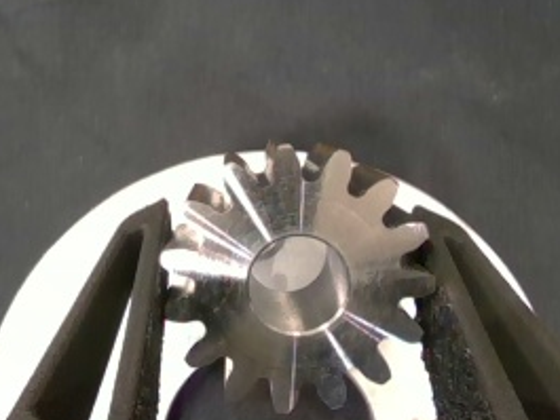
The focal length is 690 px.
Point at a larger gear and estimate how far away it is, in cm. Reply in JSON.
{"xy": [265, 239], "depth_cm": 10.5}
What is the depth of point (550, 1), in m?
0.16
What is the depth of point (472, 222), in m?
0.17
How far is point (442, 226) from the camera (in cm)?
11.1
